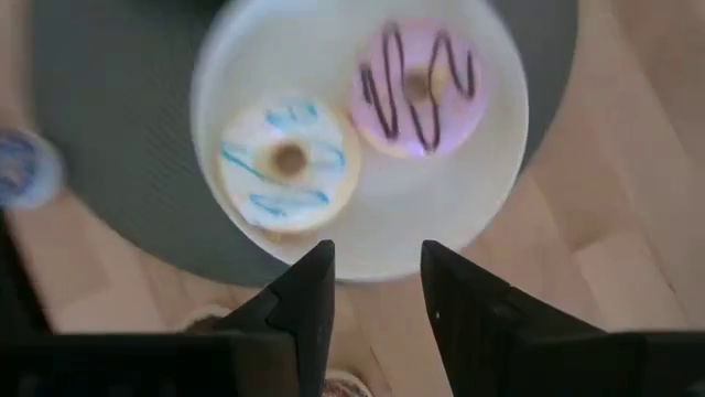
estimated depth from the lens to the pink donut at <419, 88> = 205 millimetres
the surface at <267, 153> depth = 203 millimetres
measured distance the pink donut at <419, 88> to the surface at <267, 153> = 95 millimetres
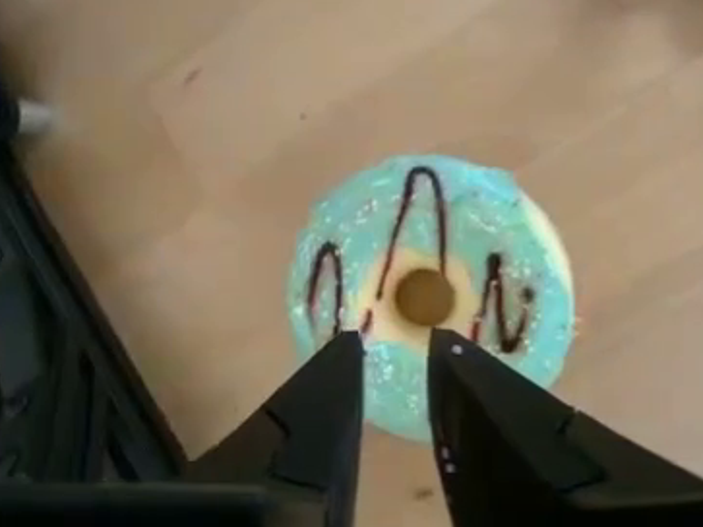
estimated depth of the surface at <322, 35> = 204 millimetres
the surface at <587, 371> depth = 200 millimetres
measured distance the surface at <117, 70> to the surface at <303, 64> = 70 millimetres
